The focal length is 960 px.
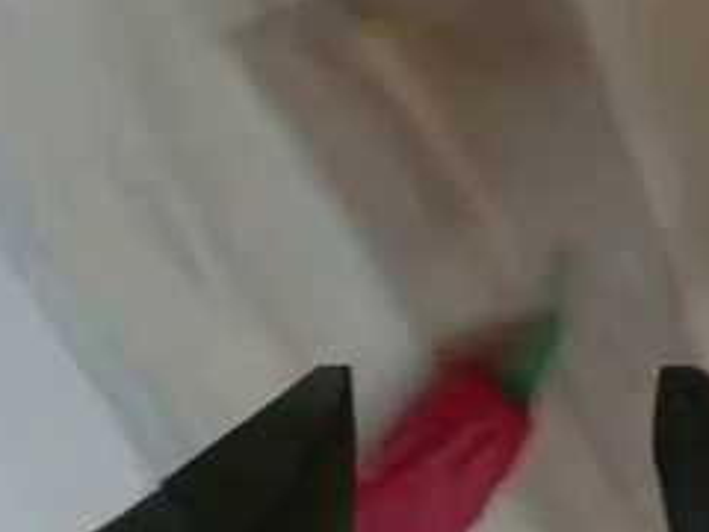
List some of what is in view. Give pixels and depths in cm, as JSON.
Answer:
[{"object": "small red chili", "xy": [438, 465], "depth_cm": 12.9}]

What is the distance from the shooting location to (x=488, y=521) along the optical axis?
0.467ft

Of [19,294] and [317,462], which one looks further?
[19,294]

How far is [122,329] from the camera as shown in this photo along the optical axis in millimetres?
143

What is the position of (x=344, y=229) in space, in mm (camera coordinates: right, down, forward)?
(-1, -5, 124)

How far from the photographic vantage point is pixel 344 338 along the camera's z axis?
0.133 meters

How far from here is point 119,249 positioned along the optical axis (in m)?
0.136

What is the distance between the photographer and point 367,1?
109 millimetres

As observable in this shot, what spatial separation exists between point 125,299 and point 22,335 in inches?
0.80

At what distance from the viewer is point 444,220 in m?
0.120

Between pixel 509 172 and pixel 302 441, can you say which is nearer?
pixel 302 441

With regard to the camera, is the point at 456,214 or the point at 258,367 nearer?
the point at 456,214

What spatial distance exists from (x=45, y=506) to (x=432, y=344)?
0.079 metres

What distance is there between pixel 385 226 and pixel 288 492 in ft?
0.176

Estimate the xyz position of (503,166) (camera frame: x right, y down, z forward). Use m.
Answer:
(0.018, -0.012, 0.114)

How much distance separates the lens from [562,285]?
0.120 metres

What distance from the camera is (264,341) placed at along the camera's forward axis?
137 mm
